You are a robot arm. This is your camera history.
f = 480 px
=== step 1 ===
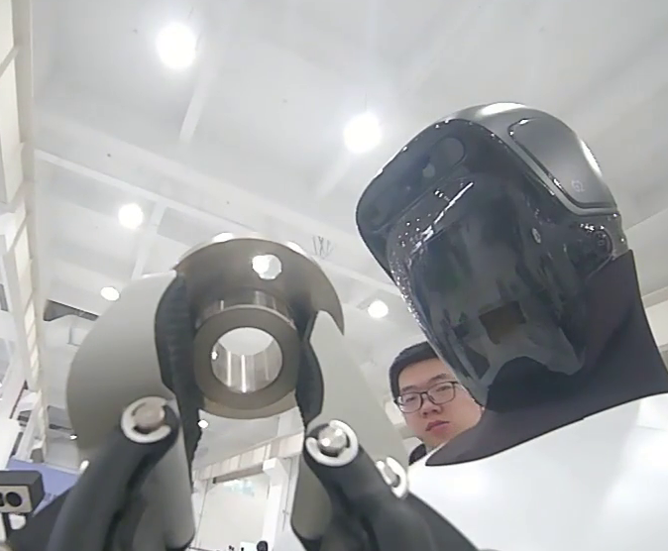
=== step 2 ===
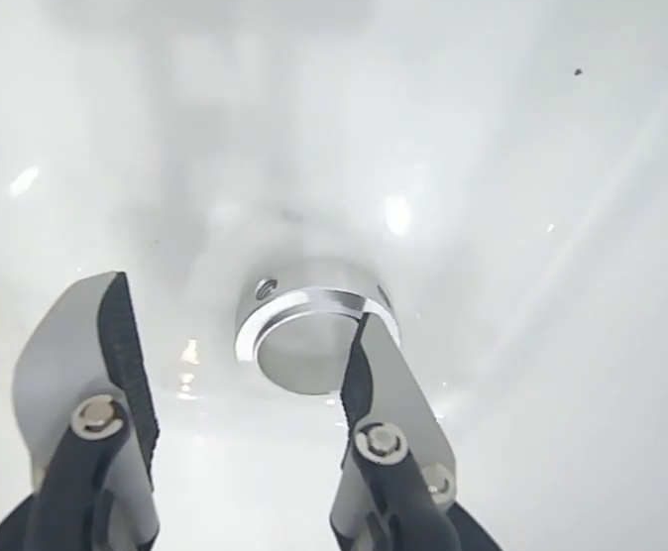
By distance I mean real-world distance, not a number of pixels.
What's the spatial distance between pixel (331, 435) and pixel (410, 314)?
approximately 0.07m

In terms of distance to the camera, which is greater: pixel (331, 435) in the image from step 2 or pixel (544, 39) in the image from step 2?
pixel (331, 435) in the image from step 2

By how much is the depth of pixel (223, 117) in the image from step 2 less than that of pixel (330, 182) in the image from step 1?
5.69m

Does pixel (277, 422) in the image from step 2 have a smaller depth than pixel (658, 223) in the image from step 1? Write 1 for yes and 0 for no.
1

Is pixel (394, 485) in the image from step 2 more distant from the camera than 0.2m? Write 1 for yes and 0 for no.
0

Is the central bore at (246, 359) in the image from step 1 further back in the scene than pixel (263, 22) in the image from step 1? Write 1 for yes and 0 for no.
0

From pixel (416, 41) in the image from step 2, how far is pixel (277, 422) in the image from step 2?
approximately 0.14m

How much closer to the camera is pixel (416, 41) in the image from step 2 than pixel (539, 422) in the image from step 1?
0.23m

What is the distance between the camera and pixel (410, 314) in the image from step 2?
approximately 0.16m

